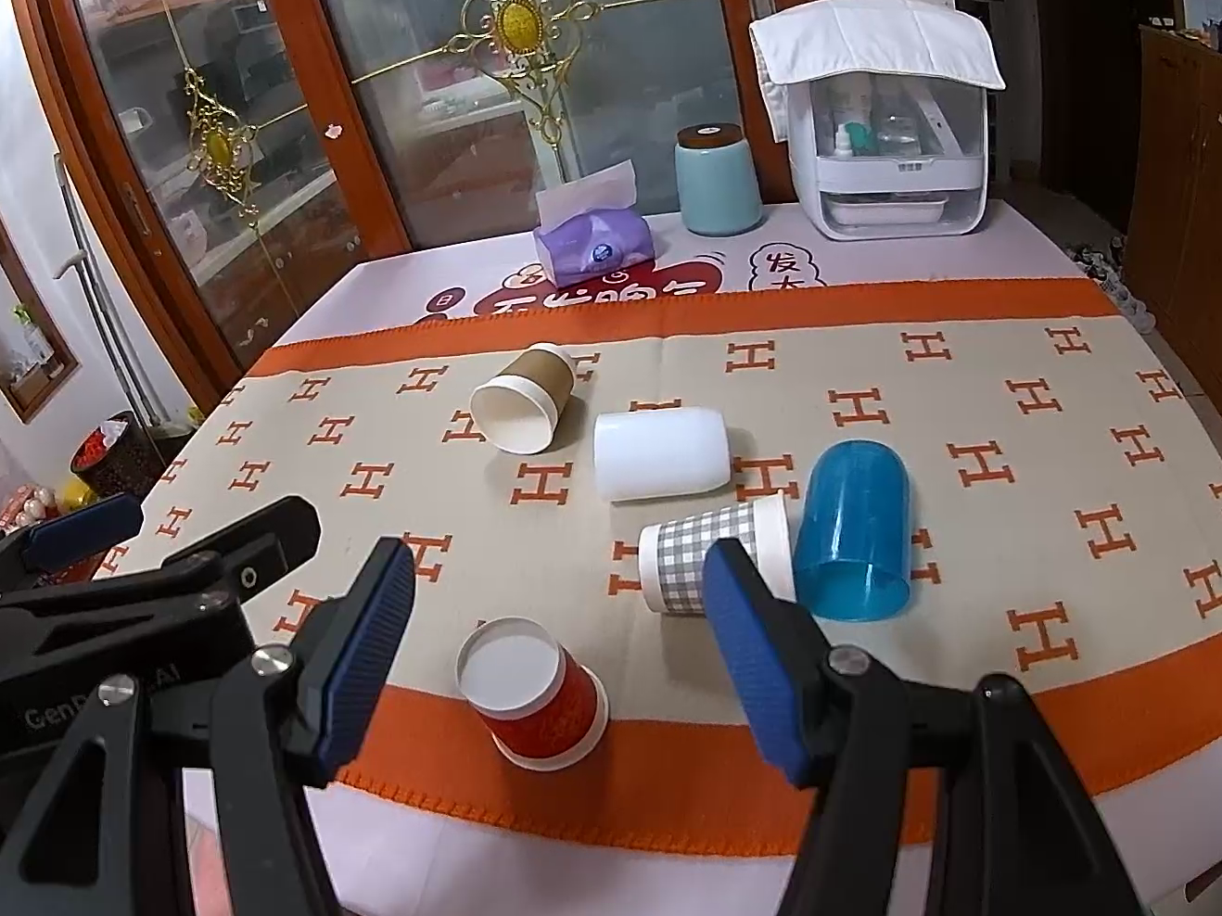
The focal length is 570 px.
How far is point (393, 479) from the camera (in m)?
0.498
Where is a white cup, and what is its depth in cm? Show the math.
Position in the image: (646, 453)
Edges: (594, 459), (729, 448)
Span in the image = √((729 - 594)² + (459 - 448)²) = 135 px
Real span ≈ 9.2 cm
Distance = focal length · real span / span in the image = 570 · 9.2 / 135 = 38.8 cm
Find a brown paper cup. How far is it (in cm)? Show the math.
Position in the image: (517, 407)
Edges: (486, 437), (575, 368)
Span in the image = √((575 - 486)² + (437 - 368)²) = 113 px
Real span ≈ 9.7 cm
Distance = focal length · real span / span in the image = 570 · 9.7 / 113 = 48.9 cm
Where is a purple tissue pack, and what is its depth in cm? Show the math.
Position in the image: (590, 231)
Edges: (535, 242), (635, 212)
Span in the image = √((635 - 535)² + (242 - 212)²) = 104 px
Real span ≈ 13.3 cm
Distance = focal length · real span / span in the image = 570 · 13.3 / 104 = 72.9 cm
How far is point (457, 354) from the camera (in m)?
0.639
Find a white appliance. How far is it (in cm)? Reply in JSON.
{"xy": [878, 89], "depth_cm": 51.6}
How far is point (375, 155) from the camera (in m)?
0.873
